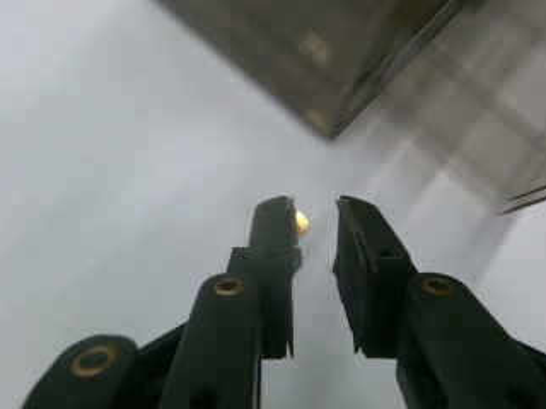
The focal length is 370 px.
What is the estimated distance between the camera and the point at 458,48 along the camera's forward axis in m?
0.189

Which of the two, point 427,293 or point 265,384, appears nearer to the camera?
point 427,293

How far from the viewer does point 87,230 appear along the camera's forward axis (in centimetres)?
14.5

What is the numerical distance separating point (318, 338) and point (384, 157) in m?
0.084

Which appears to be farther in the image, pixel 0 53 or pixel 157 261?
pixel 0 53

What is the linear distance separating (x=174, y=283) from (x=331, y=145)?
0.089 m

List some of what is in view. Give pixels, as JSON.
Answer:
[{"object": "small golden bead", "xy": [302, 224]}]

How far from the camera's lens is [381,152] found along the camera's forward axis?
0.550 ft

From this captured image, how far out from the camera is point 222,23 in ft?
0.506

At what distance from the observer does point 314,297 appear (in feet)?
0.477

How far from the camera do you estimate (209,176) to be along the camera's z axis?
15.6cm

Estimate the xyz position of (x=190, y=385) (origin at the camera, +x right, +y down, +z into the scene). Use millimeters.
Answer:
(-11, 25, 51)

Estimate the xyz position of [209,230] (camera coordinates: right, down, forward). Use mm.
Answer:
(-26, 11, 149)

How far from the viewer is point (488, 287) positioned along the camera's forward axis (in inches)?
6.04

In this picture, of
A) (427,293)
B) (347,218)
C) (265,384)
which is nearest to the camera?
(427,293)

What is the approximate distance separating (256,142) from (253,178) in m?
0.017

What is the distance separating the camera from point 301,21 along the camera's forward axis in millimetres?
121

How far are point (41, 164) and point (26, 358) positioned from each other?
0.074 meters
